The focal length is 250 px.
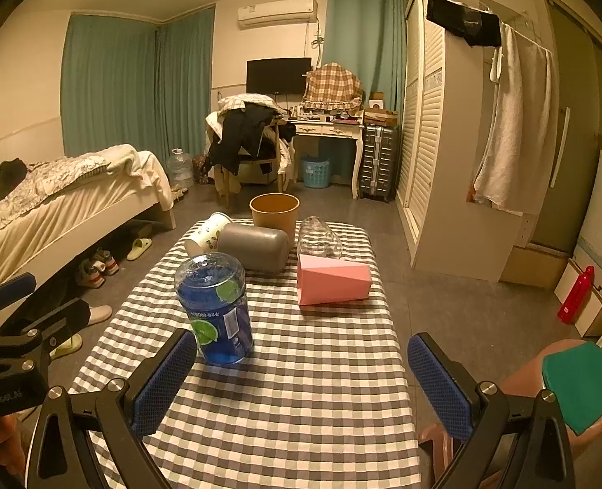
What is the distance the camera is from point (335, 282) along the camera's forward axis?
12.72 inches

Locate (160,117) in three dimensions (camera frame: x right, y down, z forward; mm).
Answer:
(-2029, -1869, 2946)

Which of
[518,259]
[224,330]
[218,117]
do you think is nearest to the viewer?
[224,330]

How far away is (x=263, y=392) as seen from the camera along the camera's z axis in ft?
0.737

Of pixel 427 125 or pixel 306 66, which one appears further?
pixel 306 66

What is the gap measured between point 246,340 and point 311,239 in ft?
0.793

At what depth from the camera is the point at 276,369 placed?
25.2 cm

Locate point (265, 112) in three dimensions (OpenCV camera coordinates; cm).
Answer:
(-24.9, -92.3, 158.9)

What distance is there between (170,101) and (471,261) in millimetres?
3906

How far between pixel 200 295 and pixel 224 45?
11.178 ft

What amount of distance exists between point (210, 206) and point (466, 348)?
2.132 m

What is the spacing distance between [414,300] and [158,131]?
3.787 meters

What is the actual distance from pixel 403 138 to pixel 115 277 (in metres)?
2.605

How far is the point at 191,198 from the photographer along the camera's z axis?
2.334m

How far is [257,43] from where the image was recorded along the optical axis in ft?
7.363

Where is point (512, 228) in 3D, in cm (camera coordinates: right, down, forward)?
(117.4, -11.2, 104.7)

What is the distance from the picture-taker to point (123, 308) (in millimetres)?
311

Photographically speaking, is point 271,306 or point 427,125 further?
point 427,125

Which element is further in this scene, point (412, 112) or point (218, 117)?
point (412, 112)

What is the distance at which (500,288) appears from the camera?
3.796 feet

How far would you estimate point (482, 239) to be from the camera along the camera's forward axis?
113.8 cm

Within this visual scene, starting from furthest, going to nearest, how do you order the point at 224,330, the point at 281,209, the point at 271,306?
the point at 281,209, the point at 271,306, the point at 224,330

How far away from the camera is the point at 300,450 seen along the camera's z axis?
0.170 meters
